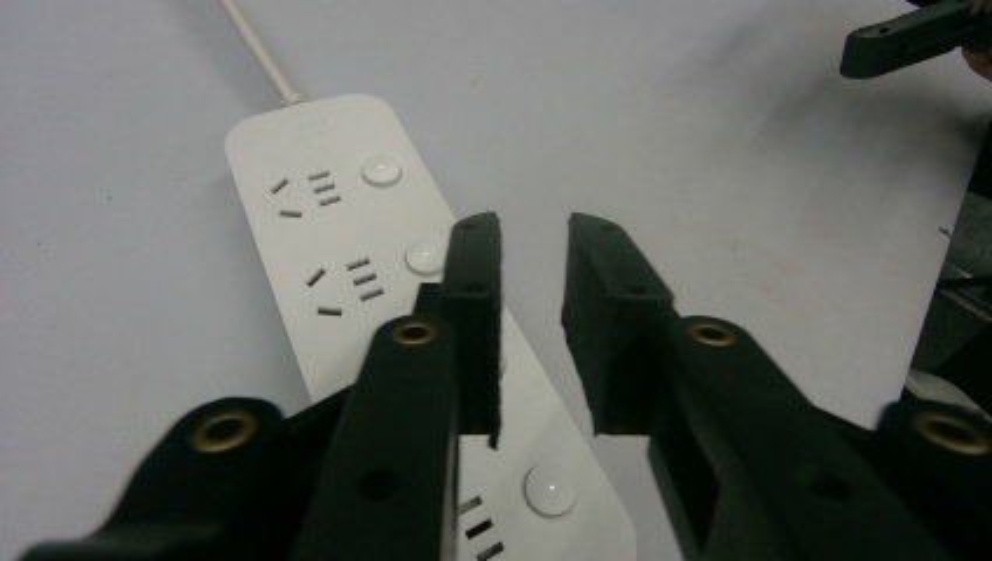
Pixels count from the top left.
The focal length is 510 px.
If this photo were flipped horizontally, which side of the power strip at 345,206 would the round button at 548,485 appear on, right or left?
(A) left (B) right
A
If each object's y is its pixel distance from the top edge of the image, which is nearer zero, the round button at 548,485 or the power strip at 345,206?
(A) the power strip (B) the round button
A
